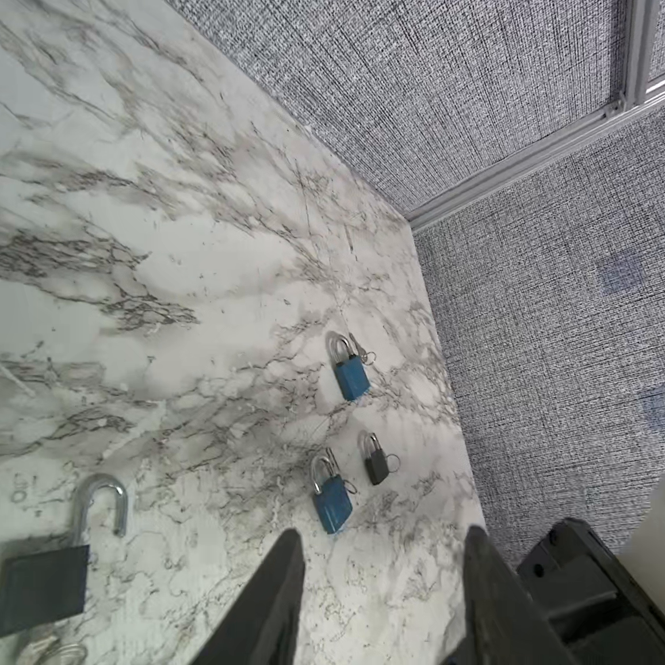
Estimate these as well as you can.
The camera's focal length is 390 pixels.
Which direction, left or right, do you sweep the blue padlock at (332, 498) to get it farther from the gripper, as the camera sees it? -> left
Suppose the picture is rotated 180 degrees. Which side of the gripper would the blue padlock at (332, 498) then be on, left or right? -> right
